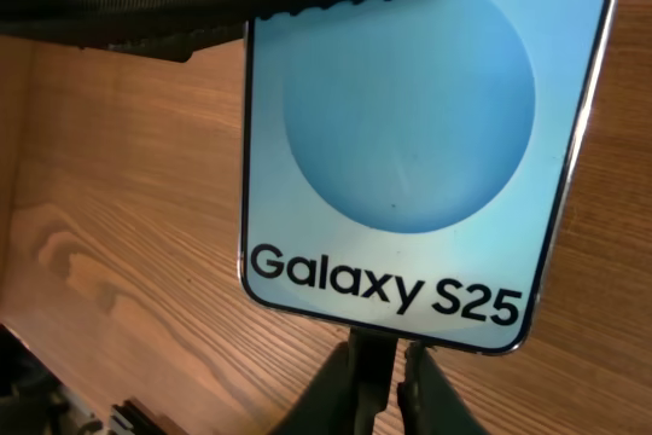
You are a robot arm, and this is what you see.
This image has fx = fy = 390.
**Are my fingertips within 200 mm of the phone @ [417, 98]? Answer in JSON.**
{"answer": true}

